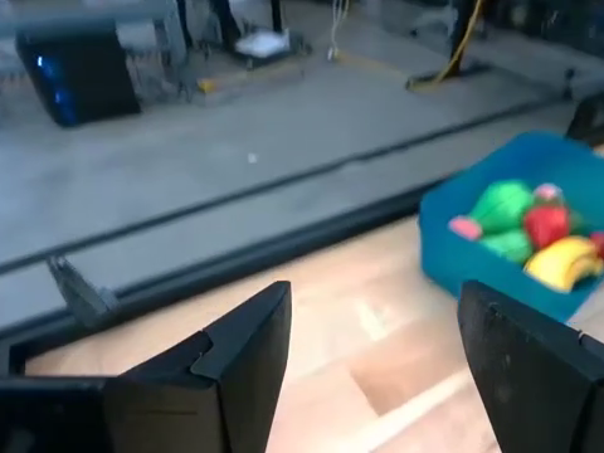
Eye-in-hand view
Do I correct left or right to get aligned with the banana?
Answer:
It's right for the banana.
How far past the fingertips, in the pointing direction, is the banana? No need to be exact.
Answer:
18 cm more.
